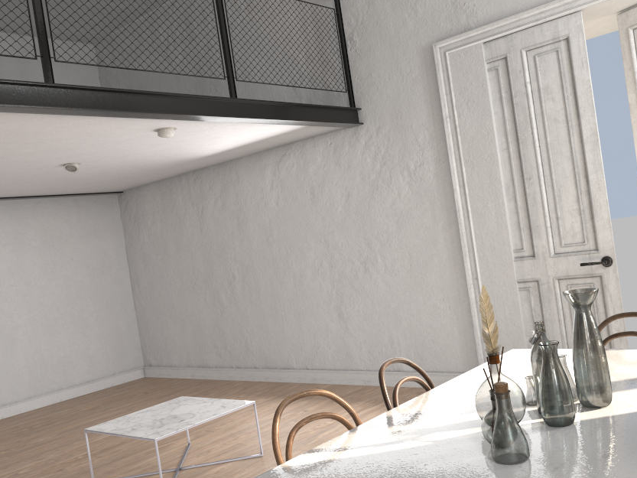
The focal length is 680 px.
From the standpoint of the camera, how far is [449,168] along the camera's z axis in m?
5.73

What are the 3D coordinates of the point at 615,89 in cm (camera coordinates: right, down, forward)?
(1857, -935, 4239)

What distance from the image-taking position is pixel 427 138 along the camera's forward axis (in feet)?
19.2

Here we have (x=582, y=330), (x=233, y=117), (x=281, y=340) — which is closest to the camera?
(x=582, y=330)

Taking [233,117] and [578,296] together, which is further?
[233,117]

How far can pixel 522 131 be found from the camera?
17.4 feet

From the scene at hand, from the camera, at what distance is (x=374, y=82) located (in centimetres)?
614

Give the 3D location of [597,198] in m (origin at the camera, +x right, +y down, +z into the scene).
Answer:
(2.05, -0.30, 4.97)

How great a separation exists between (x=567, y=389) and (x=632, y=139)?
4535cm

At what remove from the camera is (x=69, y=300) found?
27.4 feet

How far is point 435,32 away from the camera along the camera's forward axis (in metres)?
5.69

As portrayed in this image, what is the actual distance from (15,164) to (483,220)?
12.9ft

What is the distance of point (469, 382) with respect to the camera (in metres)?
2.78

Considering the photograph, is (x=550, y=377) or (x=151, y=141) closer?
(x=550, y=377)

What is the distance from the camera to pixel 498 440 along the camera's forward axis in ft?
5.97

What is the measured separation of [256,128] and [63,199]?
3792 mm

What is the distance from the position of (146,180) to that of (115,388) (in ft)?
8.55

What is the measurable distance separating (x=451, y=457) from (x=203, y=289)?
6.35 meters

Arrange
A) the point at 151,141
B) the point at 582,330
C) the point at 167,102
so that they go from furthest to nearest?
the point at 151,141, the point at 167,102, the point at 582,330

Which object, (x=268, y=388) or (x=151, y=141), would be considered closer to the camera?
(x=151, y=141)

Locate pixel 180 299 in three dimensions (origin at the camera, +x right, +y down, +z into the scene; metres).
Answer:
(-1.70, 0.74, 8.35)

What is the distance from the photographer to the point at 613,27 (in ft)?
18.3

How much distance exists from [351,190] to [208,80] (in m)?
2.34
